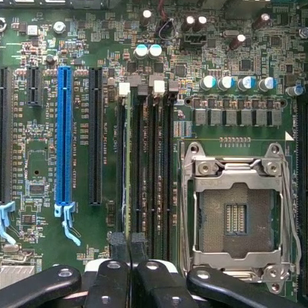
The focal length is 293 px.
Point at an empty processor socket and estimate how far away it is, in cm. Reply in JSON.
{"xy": [237, 211], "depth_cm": 20.0}
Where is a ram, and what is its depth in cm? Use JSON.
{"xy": [129, 167], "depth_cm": 19.5}
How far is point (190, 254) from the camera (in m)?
0.20
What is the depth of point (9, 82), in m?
0.20
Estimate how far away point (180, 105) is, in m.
0.20
